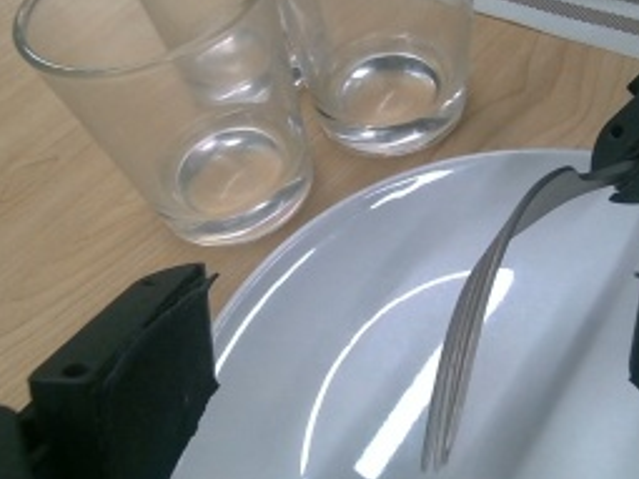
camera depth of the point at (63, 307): 208 millimetres
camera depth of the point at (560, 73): 228 millimetres
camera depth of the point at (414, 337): 162 millimetres
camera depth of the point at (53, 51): 169 millimetres
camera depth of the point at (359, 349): 163 millimetres
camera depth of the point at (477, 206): 175 millimetres
